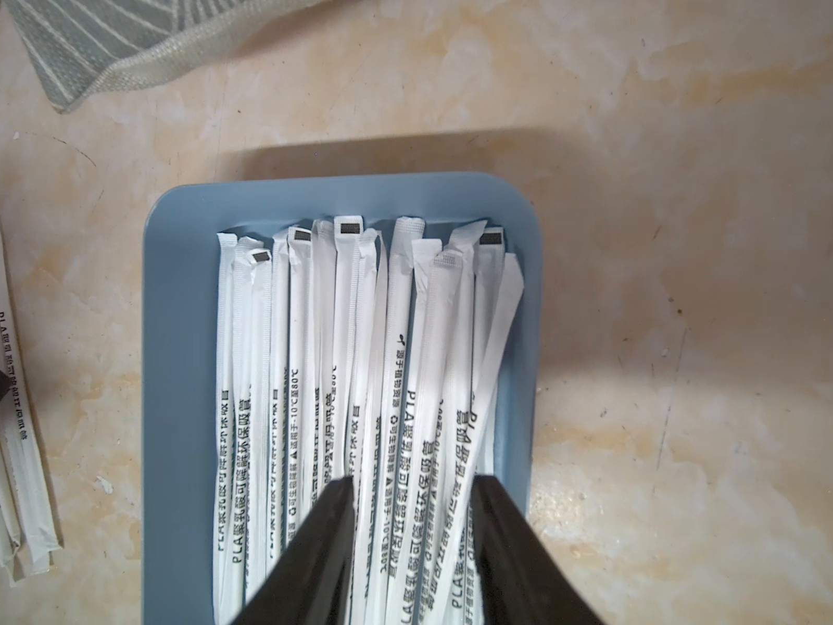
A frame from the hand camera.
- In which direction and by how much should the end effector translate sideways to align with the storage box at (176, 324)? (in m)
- 0.130 metres left
